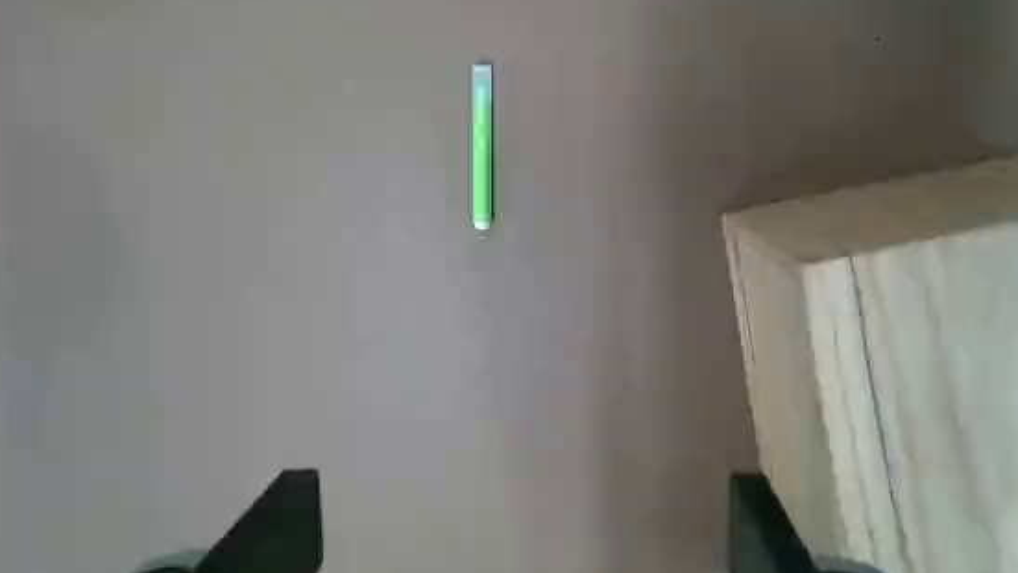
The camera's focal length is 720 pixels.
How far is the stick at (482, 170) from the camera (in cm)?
58.7
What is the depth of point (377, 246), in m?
0.605
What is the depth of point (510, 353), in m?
0.622
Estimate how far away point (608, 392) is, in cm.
62.9
